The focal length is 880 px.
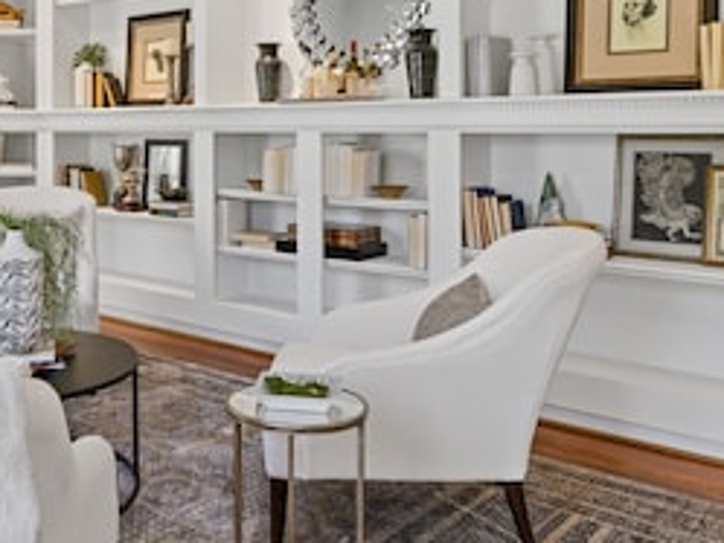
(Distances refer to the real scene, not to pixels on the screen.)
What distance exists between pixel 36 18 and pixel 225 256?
2153 mm

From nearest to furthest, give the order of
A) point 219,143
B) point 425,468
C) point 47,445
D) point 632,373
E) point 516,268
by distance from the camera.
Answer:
1. point 47,445
2. point 425,468
3. point 516,268
4. point 632,373
5. point 219,143

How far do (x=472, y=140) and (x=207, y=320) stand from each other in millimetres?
1810

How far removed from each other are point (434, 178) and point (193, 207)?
1.61 m

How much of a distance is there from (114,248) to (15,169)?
84 centimetres

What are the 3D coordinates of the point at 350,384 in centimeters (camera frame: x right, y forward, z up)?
(-5, 239, -28)

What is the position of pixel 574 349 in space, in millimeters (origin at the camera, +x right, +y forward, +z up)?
(820, 3890, -289)

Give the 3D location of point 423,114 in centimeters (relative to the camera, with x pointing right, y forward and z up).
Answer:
(25, 388, 69)

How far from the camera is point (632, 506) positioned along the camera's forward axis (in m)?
3.02

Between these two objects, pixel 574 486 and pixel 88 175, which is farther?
pixel 88 175

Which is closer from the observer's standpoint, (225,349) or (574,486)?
(574,486)

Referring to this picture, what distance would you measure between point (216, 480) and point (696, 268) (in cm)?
185

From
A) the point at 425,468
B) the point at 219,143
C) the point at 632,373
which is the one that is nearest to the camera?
the point at 425,468

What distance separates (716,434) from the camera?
345cm

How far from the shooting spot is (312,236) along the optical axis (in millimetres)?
4388

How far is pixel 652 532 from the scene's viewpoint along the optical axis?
2.85m

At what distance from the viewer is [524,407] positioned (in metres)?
2.49

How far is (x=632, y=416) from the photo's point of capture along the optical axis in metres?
3.60

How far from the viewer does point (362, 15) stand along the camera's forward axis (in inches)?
171

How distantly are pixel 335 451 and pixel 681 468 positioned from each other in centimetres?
152

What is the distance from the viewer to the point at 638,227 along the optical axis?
12.1ft

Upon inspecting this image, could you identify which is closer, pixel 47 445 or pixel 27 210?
pixel 47 445

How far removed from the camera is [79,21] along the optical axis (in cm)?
540
